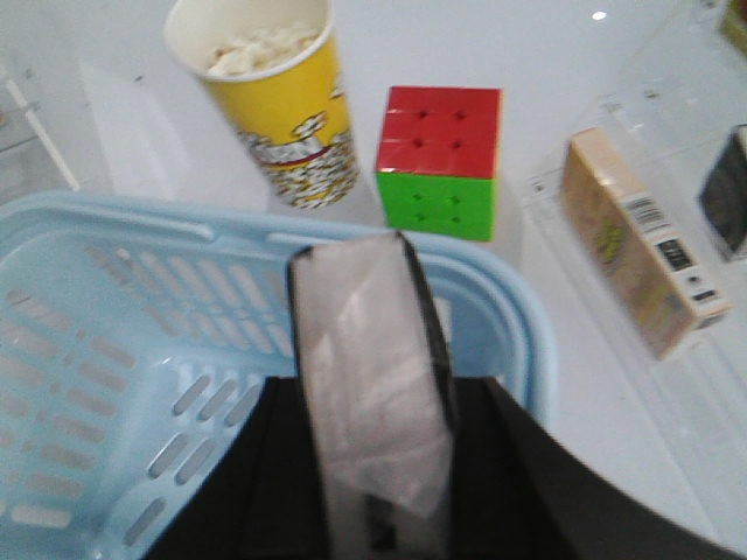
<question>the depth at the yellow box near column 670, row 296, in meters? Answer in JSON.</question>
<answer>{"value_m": 0.364}</answer>
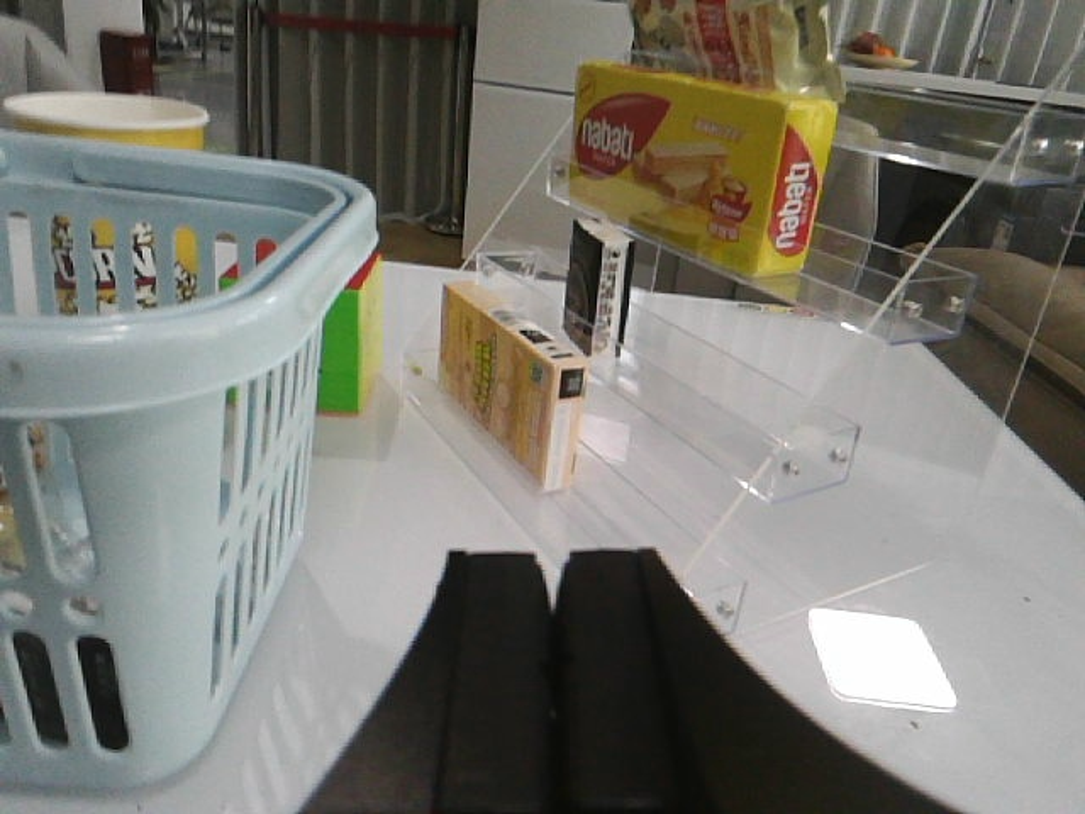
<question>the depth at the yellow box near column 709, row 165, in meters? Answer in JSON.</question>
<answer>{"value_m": 0.470}</answer>
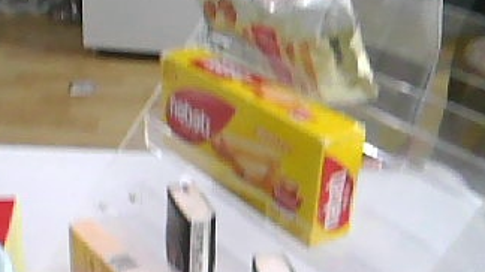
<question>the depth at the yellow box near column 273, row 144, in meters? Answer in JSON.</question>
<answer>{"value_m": 0.512}</answer>
